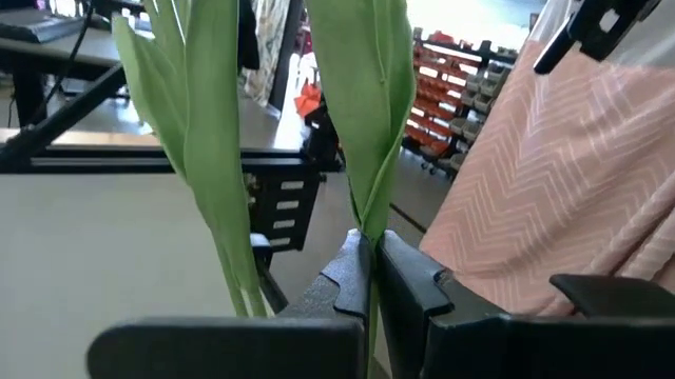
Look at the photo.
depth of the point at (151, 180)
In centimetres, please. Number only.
47.7
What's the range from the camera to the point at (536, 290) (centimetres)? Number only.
167.4
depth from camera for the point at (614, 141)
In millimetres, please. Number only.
1363
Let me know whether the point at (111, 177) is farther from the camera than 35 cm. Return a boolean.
True
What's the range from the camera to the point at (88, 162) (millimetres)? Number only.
464
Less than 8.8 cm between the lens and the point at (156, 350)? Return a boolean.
True
